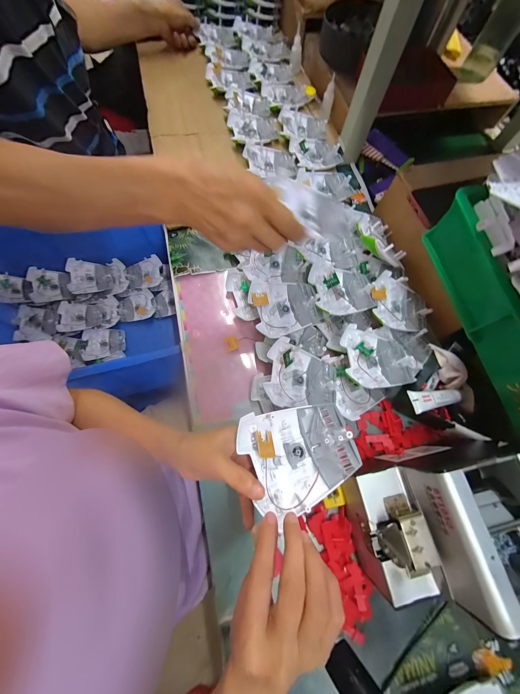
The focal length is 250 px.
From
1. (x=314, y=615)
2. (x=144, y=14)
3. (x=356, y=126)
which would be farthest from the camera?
(x=144, y=14)

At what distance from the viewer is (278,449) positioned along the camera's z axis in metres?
0.256

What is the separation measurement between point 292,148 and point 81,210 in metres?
0.475

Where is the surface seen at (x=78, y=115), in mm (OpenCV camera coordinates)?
(-366, -466, 501)

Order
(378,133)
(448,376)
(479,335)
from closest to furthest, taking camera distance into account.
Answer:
(479,335) < (448,376) < (378,133)

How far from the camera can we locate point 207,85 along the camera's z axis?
24.55 inches

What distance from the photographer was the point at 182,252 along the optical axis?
47.1 cm

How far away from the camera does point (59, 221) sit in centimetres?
26.2

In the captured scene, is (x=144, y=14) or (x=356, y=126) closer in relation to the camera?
(x=356, y=126)

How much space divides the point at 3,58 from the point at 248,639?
70.4cm

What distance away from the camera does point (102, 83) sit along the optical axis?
0.882m

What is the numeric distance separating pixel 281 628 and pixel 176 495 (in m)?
0.298

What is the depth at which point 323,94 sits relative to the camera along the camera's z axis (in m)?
0.588

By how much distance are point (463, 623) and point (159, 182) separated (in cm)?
60.9

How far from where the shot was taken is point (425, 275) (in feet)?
1.432

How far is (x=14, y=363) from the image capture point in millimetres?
254

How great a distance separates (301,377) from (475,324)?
0.229 meters

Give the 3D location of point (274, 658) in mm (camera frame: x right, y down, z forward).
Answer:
(9, 191, 153)

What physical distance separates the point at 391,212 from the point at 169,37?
0.798 meters

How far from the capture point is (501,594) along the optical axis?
20.8 centimetres

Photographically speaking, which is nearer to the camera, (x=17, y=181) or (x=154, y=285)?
(x=17, y=181)

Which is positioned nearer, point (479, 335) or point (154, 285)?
point (479, 335)

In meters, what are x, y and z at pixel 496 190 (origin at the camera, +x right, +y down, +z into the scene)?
(0.228, -0.150, 0.240)
